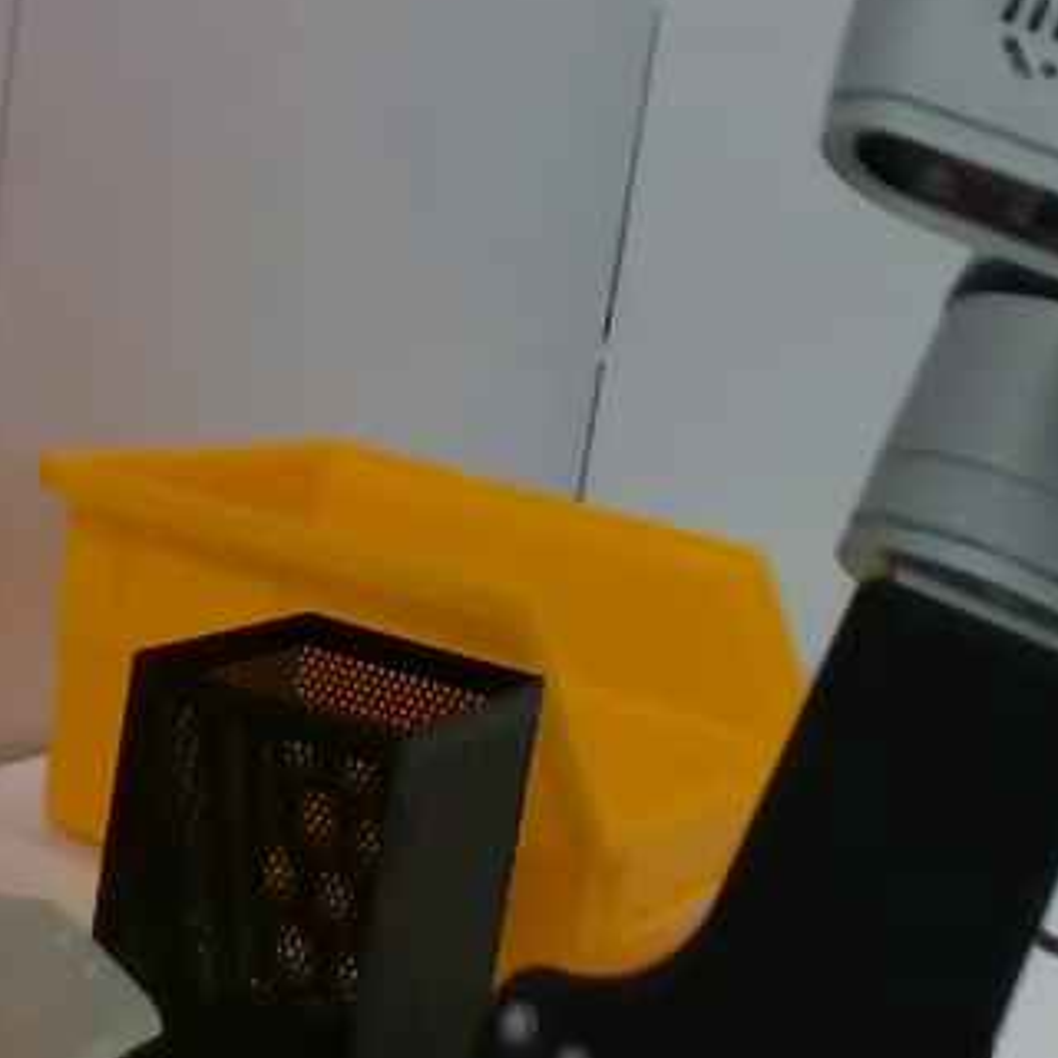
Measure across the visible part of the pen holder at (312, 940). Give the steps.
Actual span ~ 9.7 cm
Edge pixels: (102, 873), (499, 940)
Apparent span = sqrt((499 - 102)**2 + (940 - 873)**2) = 403 px
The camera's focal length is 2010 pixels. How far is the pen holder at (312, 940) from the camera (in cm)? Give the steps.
Depth = focal length * actual span / apparent span = 2010 * 9.7 / 403 = 48.4 cm
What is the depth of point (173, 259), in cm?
73.3
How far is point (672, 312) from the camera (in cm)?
100.8
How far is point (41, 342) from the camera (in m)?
0.683
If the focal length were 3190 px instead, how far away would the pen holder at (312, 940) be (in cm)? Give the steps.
Depth = focal length * actual span / apparent span = 3190 * 9.7 / 403 = 76.8 cm
